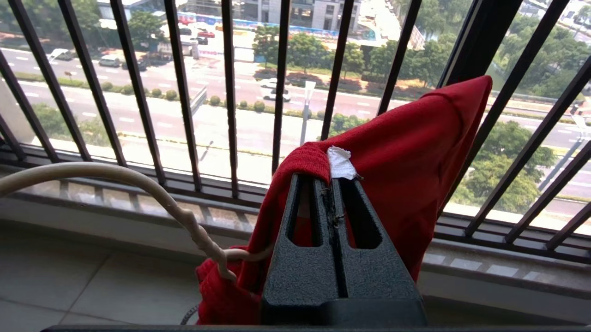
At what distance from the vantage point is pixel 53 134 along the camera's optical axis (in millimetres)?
1014

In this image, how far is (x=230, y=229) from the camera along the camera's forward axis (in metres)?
0.948

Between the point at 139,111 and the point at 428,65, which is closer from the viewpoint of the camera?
the point at 428,65

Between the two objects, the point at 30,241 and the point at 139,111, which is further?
the point at 30,241

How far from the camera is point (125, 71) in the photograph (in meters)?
0.826

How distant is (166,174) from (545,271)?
1.268m

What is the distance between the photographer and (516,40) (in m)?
0.636

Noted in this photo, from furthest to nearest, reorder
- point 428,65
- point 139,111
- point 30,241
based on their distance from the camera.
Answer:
point 30,241 → point 139,111 → point 428,65

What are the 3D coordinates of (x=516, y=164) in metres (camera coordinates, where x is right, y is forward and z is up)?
(0.589, 0.802, 0.005)

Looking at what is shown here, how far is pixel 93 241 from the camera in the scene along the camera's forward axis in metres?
1.175

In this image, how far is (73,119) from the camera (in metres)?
0.959

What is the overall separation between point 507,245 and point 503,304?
0.251 metres

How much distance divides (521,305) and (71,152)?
1.652 meters

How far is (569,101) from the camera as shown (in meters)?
0.679

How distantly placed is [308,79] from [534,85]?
0.521m

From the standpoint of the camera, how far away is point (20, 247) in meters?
1.135

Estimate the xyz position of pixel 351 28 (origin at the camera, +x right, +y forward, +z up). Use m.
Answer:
(0.116, 0.654, 0.302)
